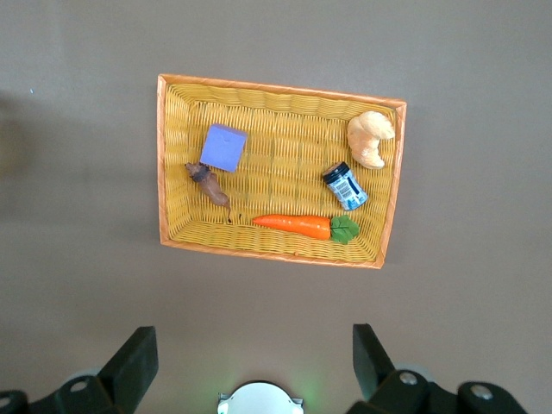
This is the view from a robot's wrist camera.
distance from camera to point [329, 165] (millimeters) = 603
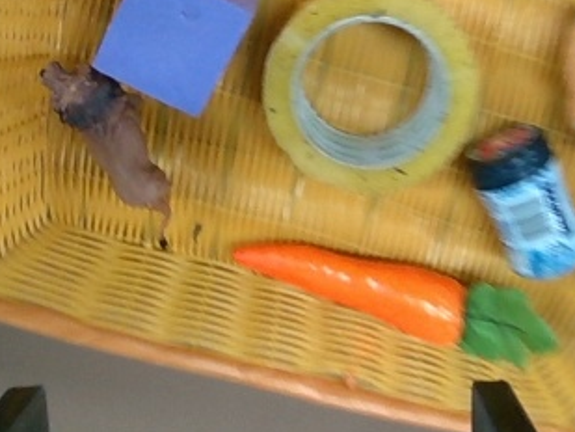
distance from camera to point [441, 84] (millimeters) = 377
